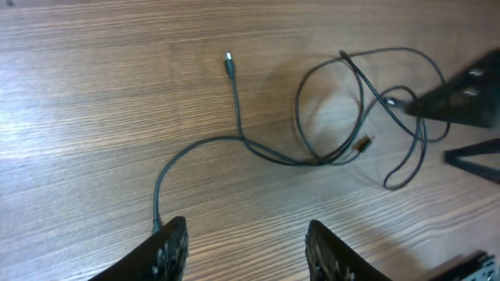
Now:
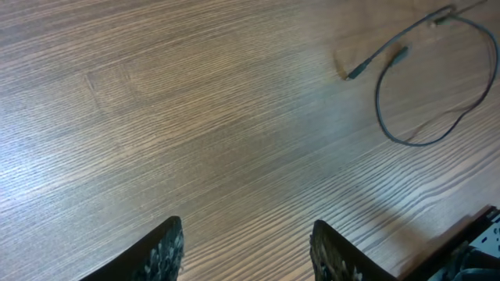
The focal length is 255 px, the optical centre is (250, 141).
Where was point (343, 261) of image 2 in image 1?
on the gripper
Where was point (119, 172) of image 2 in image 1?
[175, 142]
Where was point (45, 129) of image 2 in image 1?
[121, 86]
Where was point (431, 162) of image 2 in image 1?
[440, 198]
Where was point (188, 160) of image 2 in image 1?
[237, 146]
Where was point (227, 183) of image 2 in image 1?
[265, 176]
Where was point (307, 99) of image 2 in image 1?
[350, 115]
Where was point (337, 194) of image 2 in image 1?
[356, 208]
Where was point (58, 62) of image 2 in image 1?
[146, 27]
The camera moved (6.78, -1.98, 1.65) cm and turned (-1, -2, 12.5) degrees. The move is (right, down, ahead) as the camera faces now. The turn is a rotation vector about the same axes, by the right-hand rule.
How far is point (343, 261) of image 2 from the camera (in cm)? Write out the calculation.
Match in image 1: it moves with the camera, so can't triangulate
Depth ≈ 6.5 cm
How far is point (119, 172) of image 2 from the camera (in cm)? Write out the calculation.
Match in image 1: (175, 142)
Lens distortion: small
With the camera's turn undone = (175, 142) rotated by (1, 2, -12.5) degrees = (186, 153)
Disparity in x = 186 - 119 = 67 px
Pixels from centre = 186 - 250 = -64 px
Depth = (focal length * move right - pixels from centre * move ahead) / disparity = (255 * 6.78 - (-64) * 1.65) / 67 = (1728.9 - (-105.6)) / 67 = 1834.5 / 67 = 27.4 cm
